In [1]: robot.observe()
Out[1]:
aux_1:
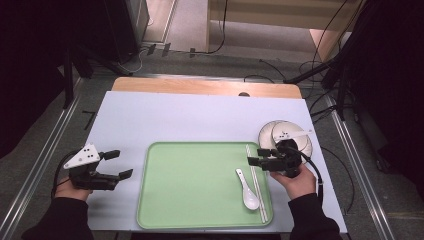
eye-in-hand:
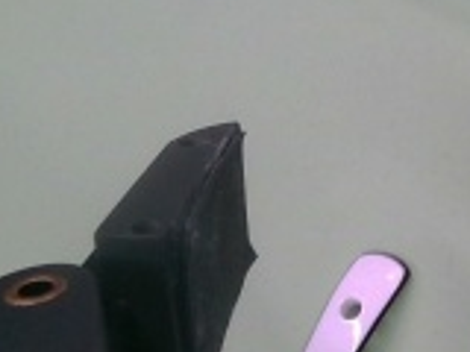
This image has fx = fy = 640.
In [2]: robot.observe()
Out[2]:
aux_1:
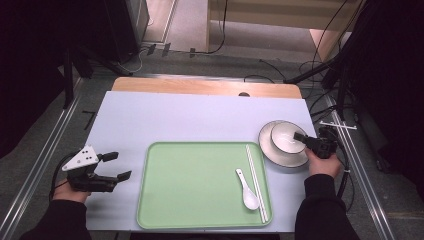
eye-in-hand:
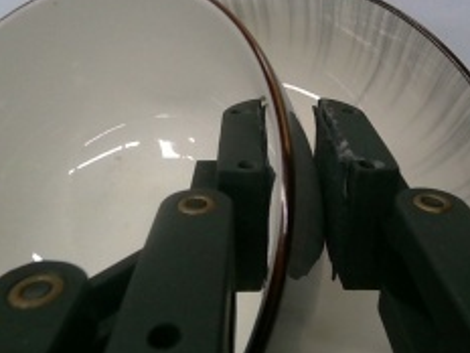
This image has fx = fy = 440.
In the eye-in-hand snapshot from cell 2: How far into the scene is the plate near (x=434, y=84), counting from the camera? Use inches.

4.3 inches

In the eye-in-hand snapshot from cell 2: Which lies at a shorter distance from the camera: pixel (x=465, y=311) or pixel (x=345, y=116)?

Pixel (x=465, y=311)

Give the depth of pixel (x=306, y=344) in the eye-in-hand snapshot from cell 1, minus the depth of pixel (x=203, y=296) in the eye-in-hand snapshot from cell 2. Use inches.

4.9 inches

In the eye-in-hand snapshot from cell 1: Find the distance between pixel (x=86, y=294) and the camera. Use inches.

3.0 inches

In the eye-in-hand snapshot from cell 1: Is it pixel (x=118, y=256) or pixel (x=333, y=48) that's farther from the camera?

Pixel (x=333, y=48)

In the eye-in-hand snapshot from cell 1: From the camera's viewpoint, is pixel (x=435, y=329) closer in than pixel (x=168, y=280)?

No

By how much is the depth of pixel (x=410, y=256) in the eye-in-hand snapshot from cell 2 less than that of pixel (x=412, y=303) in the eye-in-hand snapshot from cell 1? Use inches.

4.0 inches

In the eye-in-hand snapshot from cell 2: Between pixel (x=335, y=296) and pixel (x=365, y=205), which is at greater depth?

Pixel (x=335, y=296)

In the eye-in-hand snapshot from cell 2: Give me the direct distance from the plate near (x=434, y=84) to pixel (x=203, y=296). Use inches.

3.4 inches

